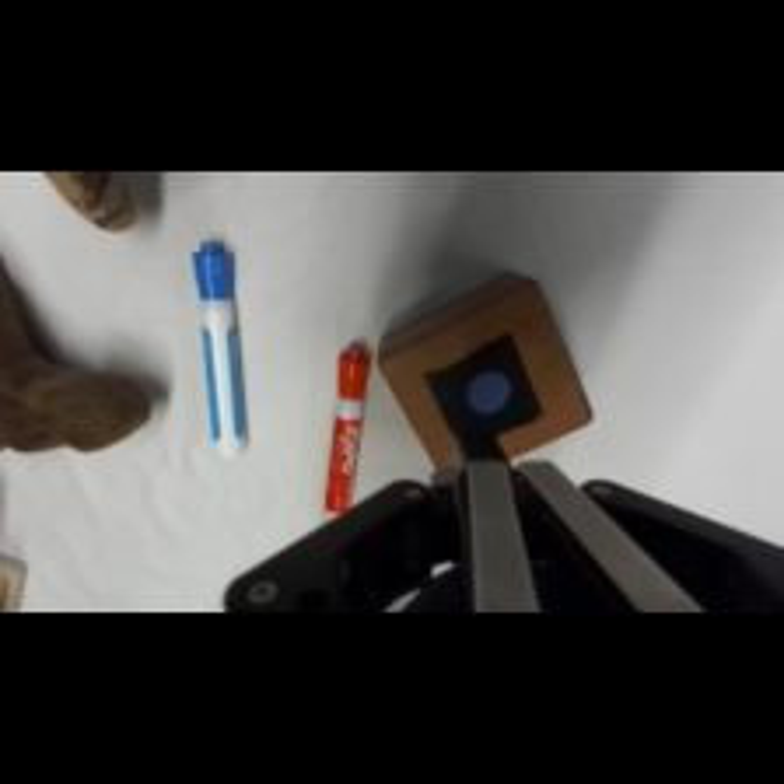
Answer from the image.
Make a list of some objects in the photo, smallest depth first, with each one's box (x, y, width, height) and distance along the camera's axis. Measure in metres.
- brown wooden figurine: [46, 172, 90, 59]; 0.176 m
- brown wooden block: [378, 273, 214, 196]; 0.196 m
- blue marker: [192, 242, 56, 216]; 0.218 m
- red marker: [326, 346, 45, 172]; 0.234 m
- beige wooden object: [0, 556, 28, 56]; 0.295 m

